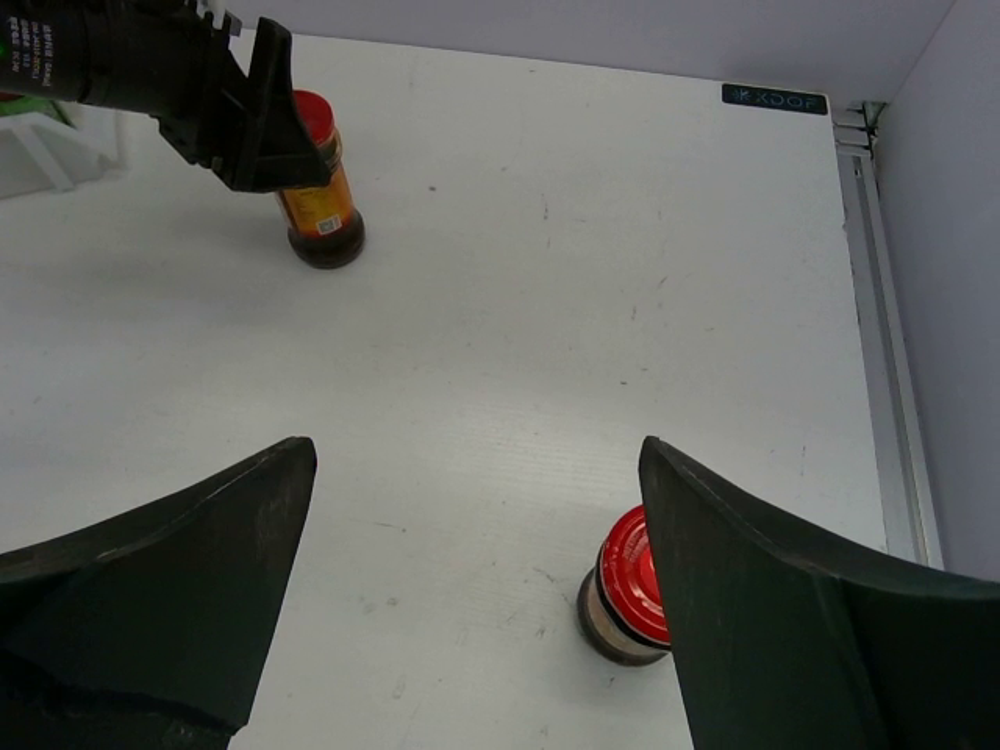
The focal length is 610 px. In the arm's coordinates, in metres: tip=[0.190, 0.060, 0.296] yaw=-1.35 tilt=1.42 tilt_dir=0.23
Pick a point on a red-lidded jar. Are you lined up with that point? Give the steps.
Red-lidded jar: at (619, 608)
Going straight down, the gripper lands at: (498, 632)
Offset right in the image: about 0.057 m
Offset up in the image: about -0.009 m, after correcting for the viewing angle (in raw pixels, the point is above the landing spot)
Image right, in the arm's axes = (cos(yaw), sin(yaw)) = (cos(-1.35), sin(-1.35)) = (0.219, -0.976)
Image up, in the arm's axes = (-sin(yaw), cos(yaw)) = (0.976, 0.219)
Move = offset right * image right + offset up * image up = 0.057 * (0.219, -0.976) + (-0.009) * (0.976, 0.219) = (0.004, -0.058) m
Goal = tip + move = (0.190, 0.060) + (0.004, -0.058) = (0.194, 0.002) m
Distance to move = sqrt(0.004^2 + (-0.058)^2) = 0.058 m
Lined up (within 0.02 m)? 0.058 >= 0.02, so no
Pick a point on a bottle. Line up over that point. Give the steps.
Bottle: at (324, 219)
Going straight down, the gripper lands at: (498, 632)
Offset right in the image: about -0.142 m
Offset up in the image: about 0.302 m
Image right, in the arm's axes = (cos(yaw), sin(yaw)) = (cos(-1.35), sin(-1.35)) = (0.219, -0.976)
Image up, in the arm's axes = (-sin(yaw), cos(yaw)) = (0.976, 0.219)
Move = offset right * image right + offset up * image up = -0.142 * (0.219, -0.976) + 0.302 * (0.976, 0.219) = (0.264, 0.205) m
Goal = tip + move = (0.190, 0.060) + (0.264, 0.205) = (0.454, 0.265) m
Distance to move = sqrt(0.264^2 + 0.205^2) = 0.334 m
Lined up before the move (within 0.02 m)? 0.334 >= 0.02, so no
